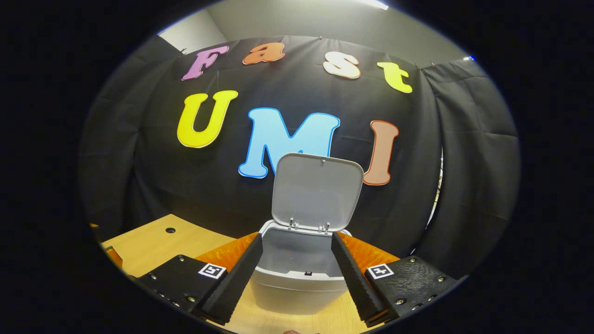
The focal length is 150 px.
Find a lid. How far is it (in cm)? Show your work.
Pixel: (318, 181)
Endpoints: (273, 187), (358, 199)
Apparent span = √((358 − 273)² + (199 − 187)²) = 86 px
Actual span ≈ 18.5 cm
Depth = focal length × actual span ÷ apparent span = 150 × 18.5 ÷ 86 = 32.3 cm
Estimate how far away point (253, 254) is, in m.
0.11
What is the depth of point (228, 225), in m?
0.54
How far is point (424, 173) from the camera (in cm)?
49.0
